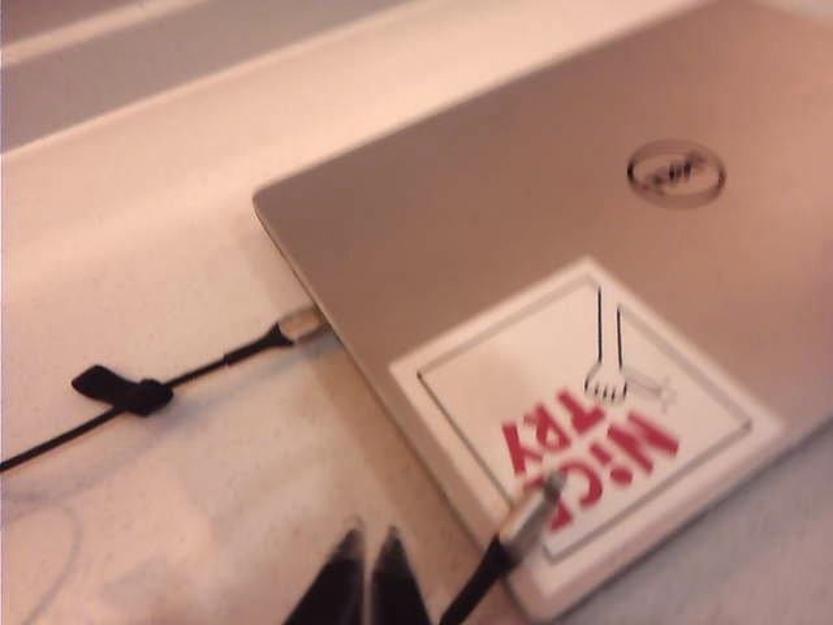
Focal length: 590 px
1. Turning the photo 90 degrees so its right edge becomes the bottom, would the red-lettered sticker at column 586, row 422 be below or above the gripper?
below
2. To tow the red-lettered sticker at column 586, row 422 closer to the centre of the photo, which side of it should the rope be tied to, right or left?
left
